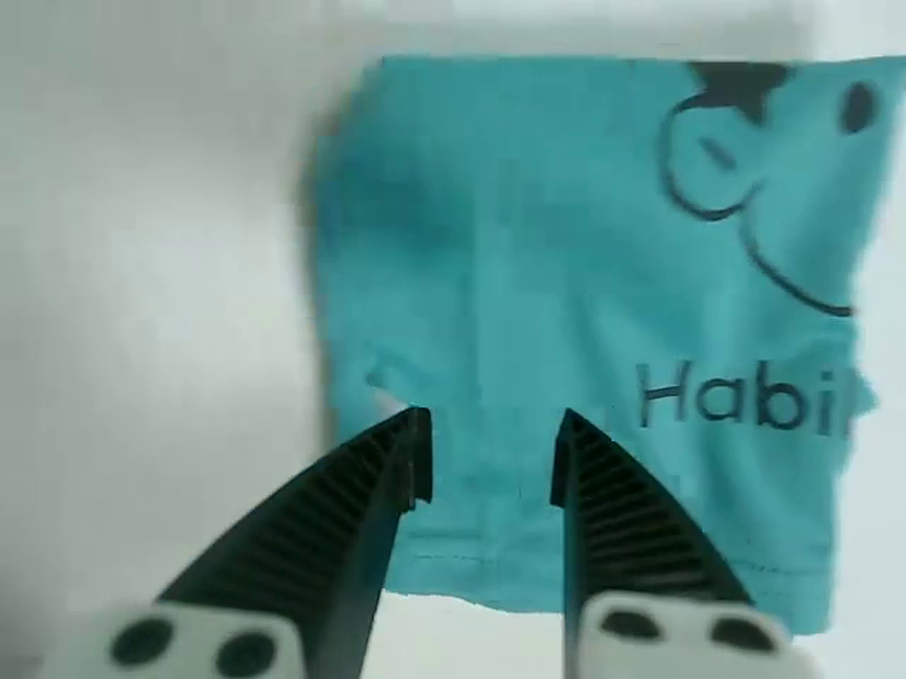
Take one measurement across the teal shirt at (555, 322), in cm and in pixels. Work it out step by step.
Real span ≈ 14.8 cm
Edge pixels: (312, 303), (856, 346)
Apparent span = √((856 − 312)² + (346 − 303)²) = 546 px
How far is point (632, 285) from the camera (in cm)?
15.8
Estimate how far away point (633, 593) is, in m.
0.083
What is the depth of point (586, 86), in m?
0.144
